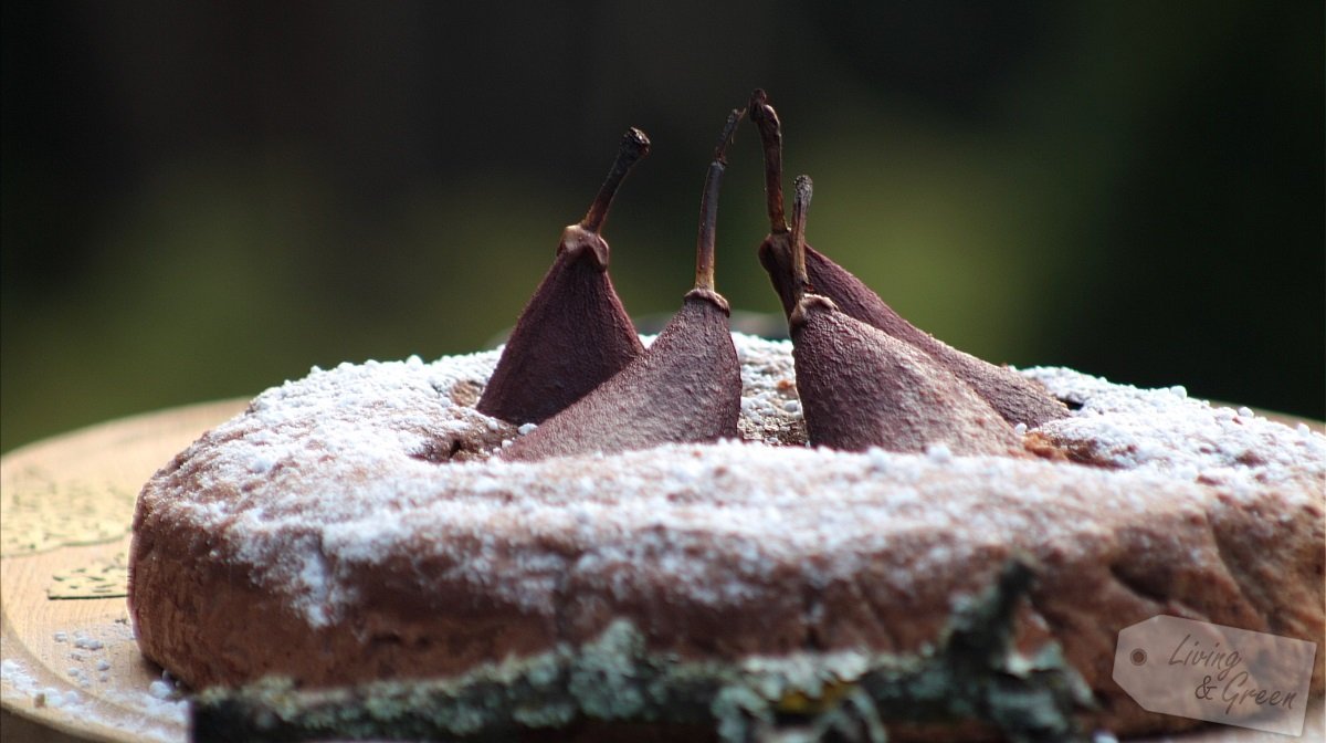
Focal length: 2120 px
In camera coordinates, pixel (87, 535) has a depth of 509 millimetres.
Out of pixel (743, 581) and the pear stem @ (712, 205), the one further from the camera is the pear stem @ (712, 205).
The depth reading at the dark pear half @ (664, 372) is 412 millimetres.
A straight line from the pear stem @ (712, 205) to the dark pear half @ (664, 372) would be 39 millimetres long.
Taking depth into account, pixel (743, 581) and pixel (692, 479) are 28 millimetres apart.
